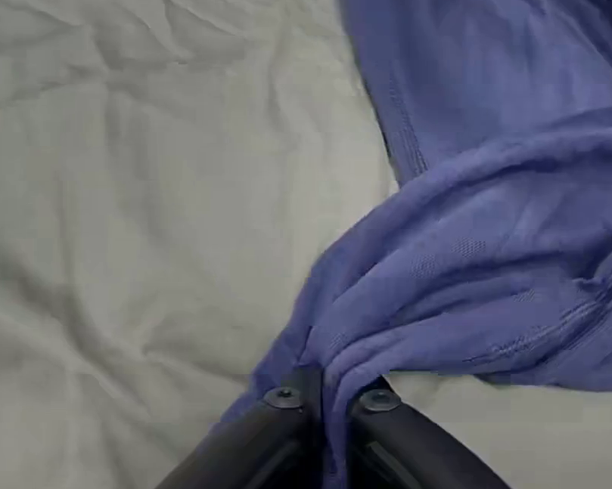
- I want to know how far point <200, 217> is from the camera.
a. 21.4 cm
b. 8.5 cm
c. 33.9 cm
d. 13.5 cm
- d
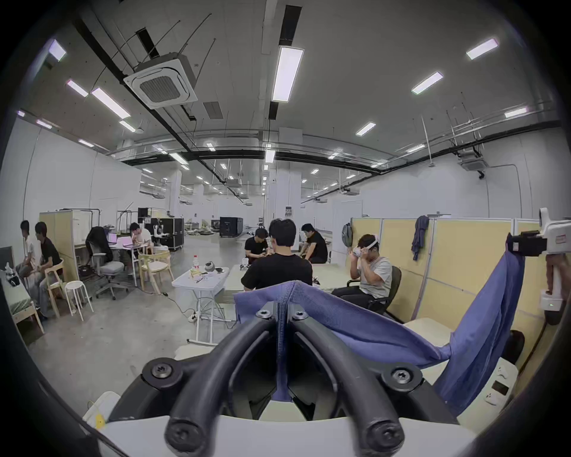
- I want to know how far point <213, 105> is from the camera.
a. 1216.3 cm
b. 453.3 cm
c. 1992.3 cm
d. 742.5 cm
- b
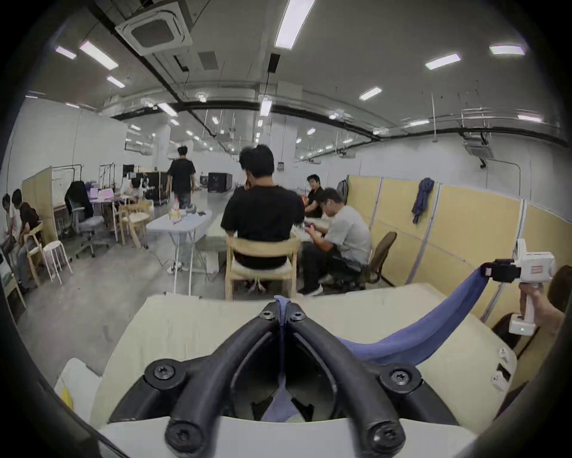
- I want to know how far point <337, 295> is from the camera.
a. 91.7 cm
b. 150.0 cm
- a
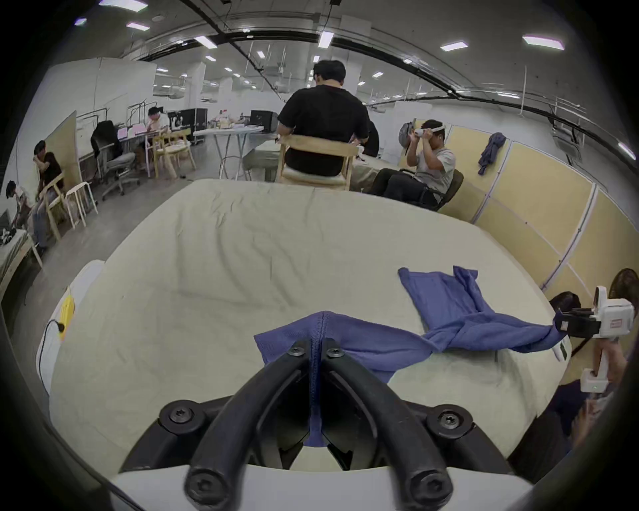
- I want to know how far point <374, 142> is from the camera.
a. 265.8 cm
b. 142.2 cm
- a
